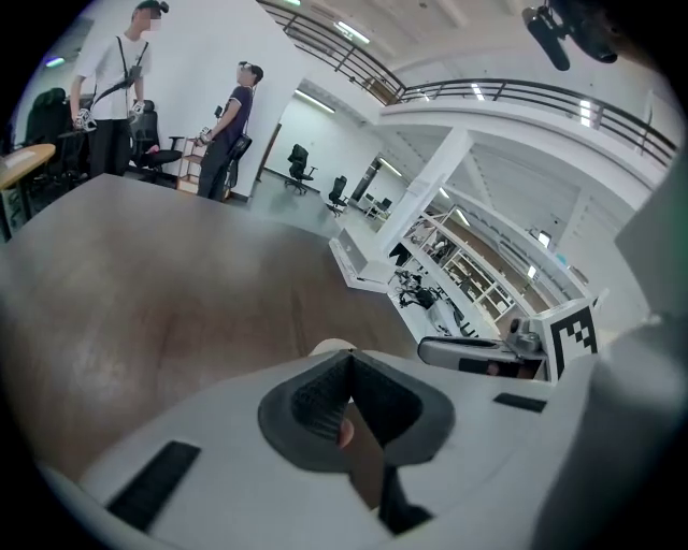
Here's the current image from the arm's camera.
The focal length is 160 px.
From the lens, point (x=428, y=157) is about 12 ft away.
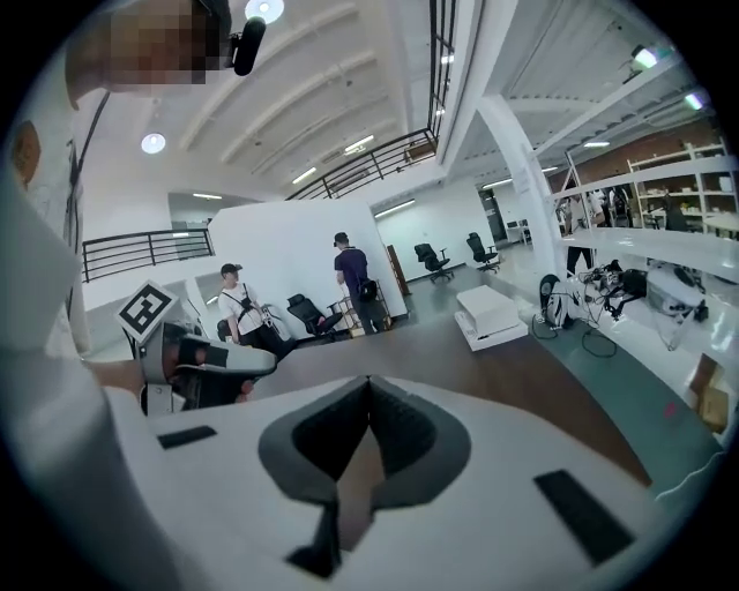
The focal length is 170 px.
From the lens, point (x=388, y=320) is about 9 ft away.
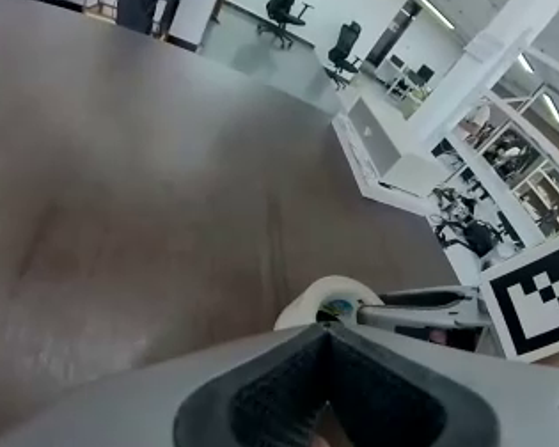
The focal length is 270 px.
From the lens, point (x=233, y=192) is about 1 ft away.
